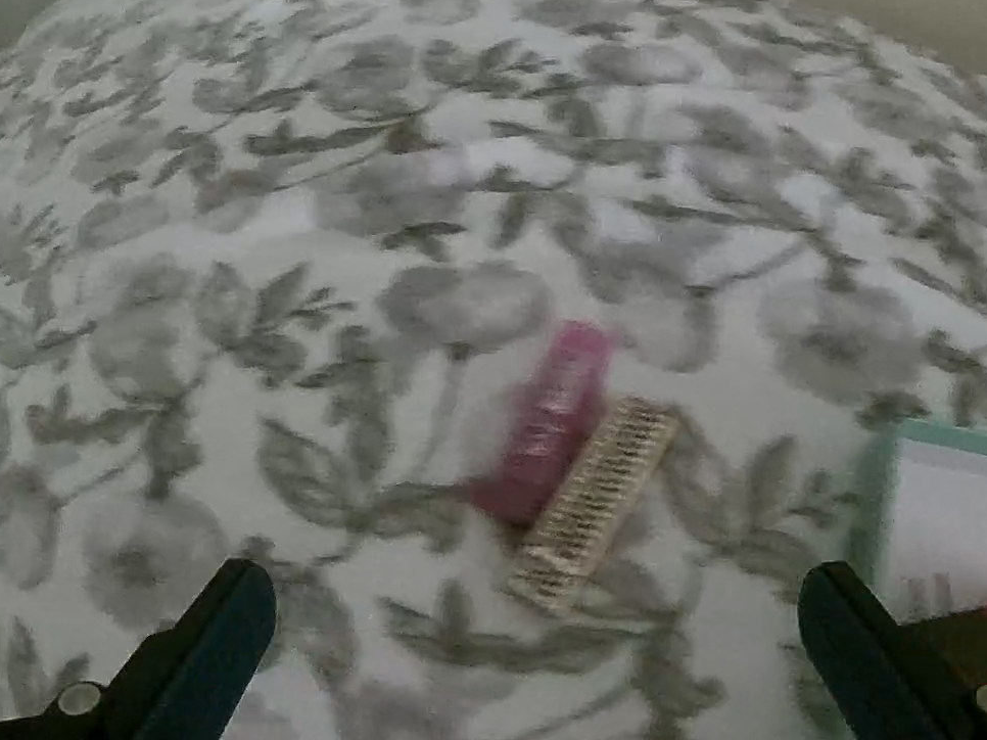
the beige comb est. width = 23mm
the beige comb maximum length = 81mm
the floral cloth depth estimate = 264mm
